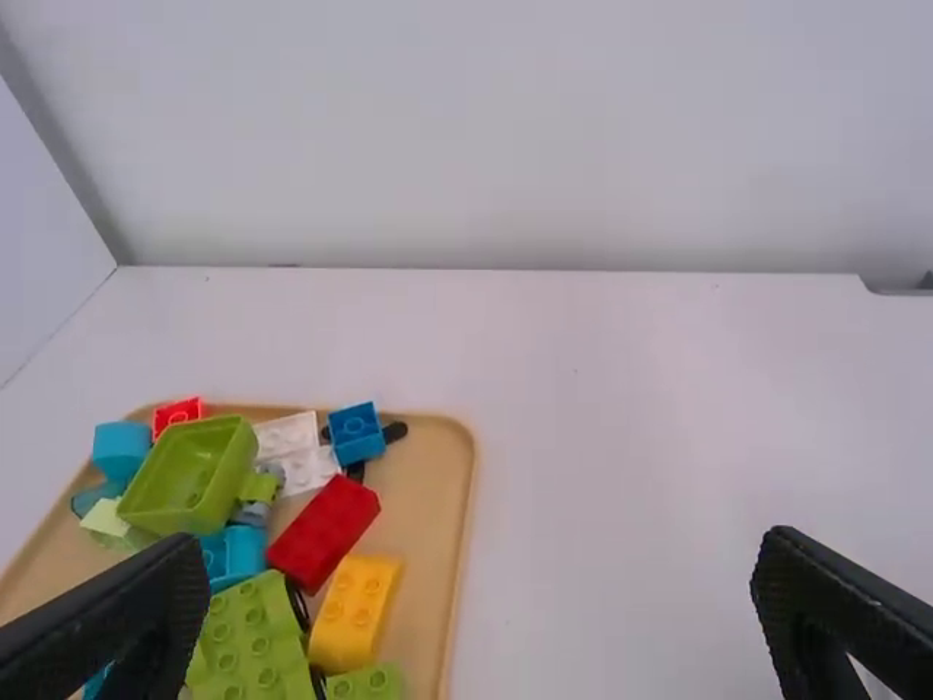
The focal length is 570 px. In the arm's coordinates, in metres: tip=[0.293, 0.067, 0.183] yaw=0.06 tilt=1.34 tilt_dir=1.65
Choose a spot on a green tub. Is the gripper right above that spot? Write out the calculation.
Green tub: at (188, 480)
Where the gripper would land: below the image
Gap right in the image ≈ -0.198 m
Gap up in the image ≈ 0.173 m
Image right, in the arm's axes = (cos(yaw), sin(yaw)) = (cos(0.06), sin(0.06)) = (0.998, 0.060)
Image up, in the arm's axes = (-sin(yaw), cos(yaw)) = (-0.060, 0.998)
Move = gap right × image right + gap up × image up = -0.198 × (0.998, 0.060) + 0.173 × (-0.060, 0.998) = (-0.208, 0.161) m
Goal = tip + move = (0.293, 0.067) + (-0.208, 0.161) = (0.085, 0.228) m
Length of the move = √((-0.208)² + 0.161²) = 0.263 m
Lined up (within 0.02 m)? 0.263 ≥ 0.02, so no
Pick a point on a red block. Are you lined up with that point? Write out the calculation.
Red block: at (324, 533)
Where the gripper would land: below the image
Gap right in the image ≈ -0.105 m
Gap up in the image ≈ 0.137 m
Image right, in the arm's axes = (cos(yaw), sin(yaw)) = (cos(0.06), sin(0.06)) = (0.998, 0.060)
Image up, in the arm's axes = (-sin(yaw), cos(yaw)) = (-0.060, 0.998)
Move = gap right × image right + gap up × image up = -0.105 × (0.998, 0.060) + 0.137 × (-0.060, 0.998) = (-0.113, 0.130) m
Goal = tip + move = (0.293, 0.067) + (-0.113, 0.130) = (0.180, 0.197) m
Length of the move = √((-0.113)² + 0.130²) = 0.172 m
Lined up (within 0.02 m)? 0.172 ≥ 0.02, so no
